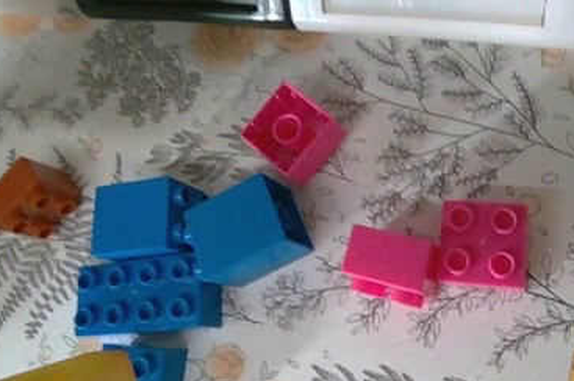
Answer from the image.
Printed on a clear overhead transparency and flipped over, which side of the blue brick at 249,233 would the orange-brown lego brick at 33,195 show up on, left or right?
Right.
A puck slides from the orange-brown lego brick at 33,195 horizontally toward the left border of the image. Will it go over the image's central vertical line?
No.
